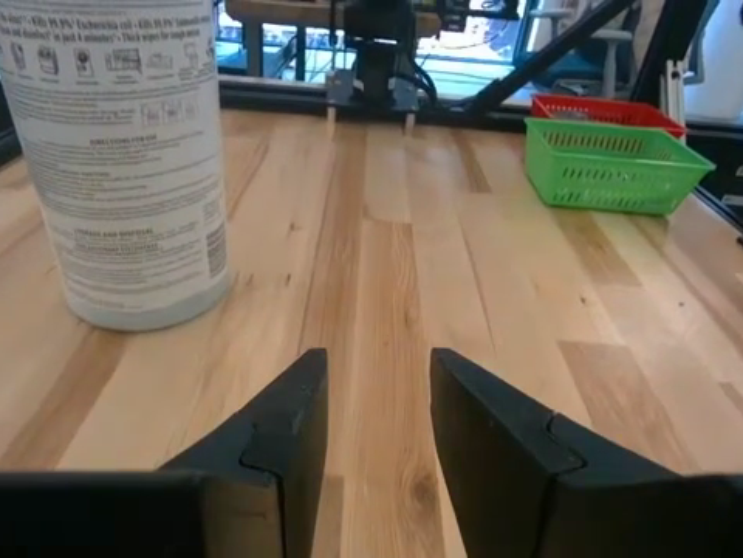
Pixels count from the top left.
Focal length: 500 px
Measured from the fingertips, the green tray at (x=607, y=168) is 44.0 cm away.
